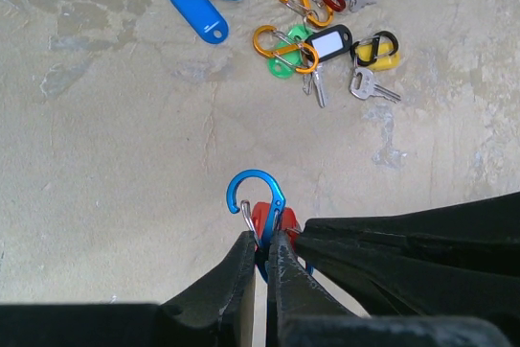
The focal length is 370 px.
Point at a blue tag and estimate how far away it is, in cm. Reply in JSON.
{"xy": [196, 8], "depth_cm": 25.2}
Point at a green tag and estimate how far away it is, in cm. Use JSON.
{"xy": [298, 34], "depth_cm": 28.3}
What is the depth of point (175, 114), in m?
0.24
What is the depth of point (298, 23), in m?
0.29
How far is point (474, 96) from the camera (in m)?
0.37
